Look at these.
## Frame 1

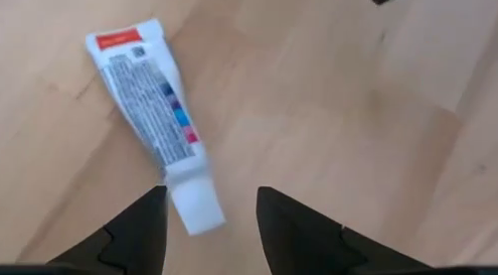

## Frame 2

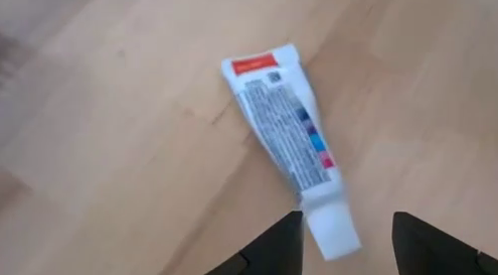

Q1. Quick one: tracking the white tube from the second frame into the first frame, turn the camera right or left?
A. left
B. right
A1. A. left

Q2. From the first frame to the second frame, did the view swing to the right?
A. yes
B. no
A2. B. no

